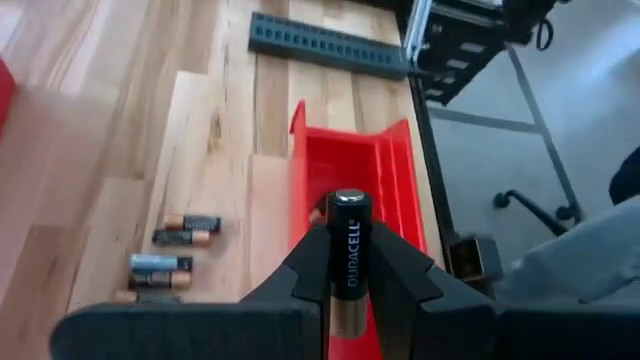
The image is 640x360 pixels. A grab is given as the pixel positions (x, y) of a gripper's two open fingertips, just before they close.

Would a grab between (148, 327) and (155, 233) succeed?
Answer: No

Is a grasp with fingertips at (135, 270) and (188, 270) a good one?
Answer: No

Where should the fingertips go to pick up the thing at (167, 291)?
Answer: [[109, 270], [211, 280]]

